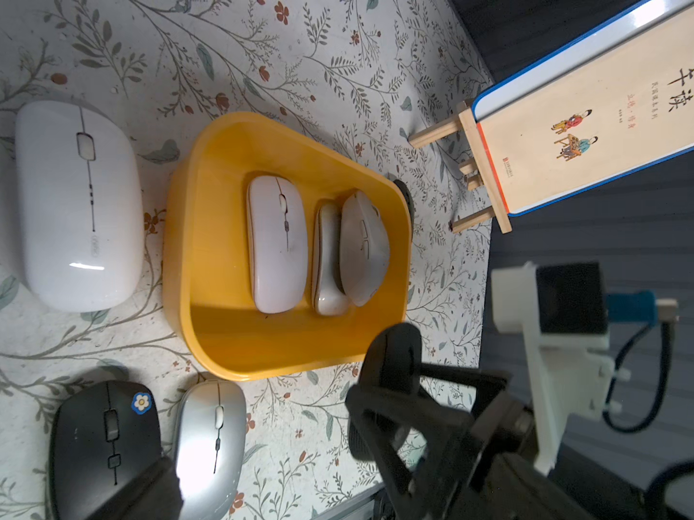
Q1. Left/right offset of the black mouse at x=106, y=446 with respect to the end effector?
A1. About 13.2 cm left.

Q2. the move, not forward, that aims the claw at the white mouse at x=276, y=225?
A2. 4.3 cm left and 1.4 cm up.

Q3. left or right to line up w/ the silver mouse at x=209, y=446?
A3. That's left.

